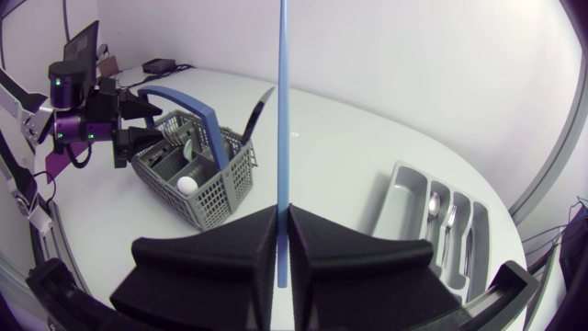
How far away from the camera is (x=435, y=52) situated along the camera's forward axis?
0.46 metres

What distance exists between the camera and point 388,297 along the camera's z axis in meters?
0.04

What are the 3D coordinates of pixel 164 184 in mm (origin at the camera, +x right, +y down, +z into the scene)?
(-173, 42, 262)

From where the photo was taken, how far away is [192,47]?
36.42 inches

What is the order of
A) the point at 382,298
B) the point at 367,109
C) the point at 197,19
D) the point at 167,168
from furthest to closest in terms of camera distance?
the point at 197,19 → the point at 367,109 → the point at 167,168 → the point at 382,298

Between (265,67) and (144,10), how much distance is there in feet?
3.50

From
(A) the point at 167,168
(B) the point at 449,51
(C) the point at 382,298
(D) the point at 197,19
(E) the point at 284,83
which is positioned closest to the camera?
(C) the point at 382,298

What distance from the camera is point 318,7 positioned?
0.56 m

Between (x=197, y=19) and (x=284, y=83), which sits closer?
(x=284, y=83)

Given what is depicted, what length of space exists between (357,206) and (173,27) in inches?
48.96

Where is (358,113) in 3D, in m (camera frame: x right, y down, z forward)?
(0.248, -0.140, 0.670)

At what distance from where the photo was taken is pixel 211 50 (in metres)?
0.88

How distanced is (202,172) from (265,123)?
301 millimetres

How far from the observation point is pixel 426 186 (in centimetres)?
36.0

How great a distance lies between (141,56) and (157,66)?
586 mm

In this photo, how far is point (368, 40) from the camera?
1.817ft

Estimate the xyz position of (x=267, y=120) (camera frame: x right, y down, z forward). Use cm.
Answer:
(-5.2, -9.9, 60.4)

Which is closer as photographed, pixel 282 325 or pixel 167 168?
pixel 282 325

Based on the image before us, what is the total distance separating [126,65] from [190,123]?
1849 mm

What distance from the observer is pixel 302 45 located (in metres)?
0.67

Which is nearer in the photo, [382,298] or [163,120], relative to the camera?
[382,298]

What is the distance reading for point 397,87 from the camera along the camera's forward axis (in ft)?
1.96

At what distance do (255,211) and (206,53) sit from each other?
2.877 ft
